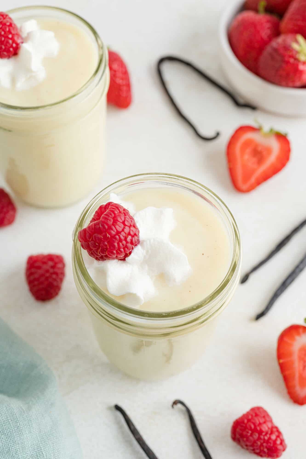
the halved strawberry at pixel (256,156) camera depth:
49 cm
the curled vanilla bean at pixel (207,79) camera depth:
53 cm
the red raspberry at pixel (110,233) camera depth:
33 cm
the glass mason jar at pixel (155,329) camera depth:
35 cm
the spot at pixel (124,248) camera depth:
34 cm
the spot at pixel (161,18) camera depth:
55 cm
